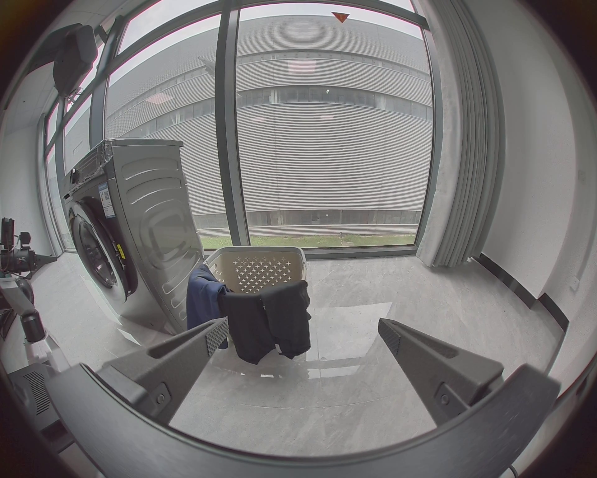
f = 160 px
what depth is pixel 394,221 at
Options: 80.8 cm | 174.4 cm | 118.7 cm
118.7 cm
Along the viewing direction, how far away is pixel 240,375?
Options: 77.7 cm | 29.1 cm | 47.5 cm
47.5 cm
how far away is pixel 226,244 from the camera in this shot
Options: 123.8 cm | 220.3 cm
123.8 cm
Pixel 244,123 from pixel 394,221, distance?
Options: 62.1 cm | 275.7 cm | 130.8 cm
130.8 cm
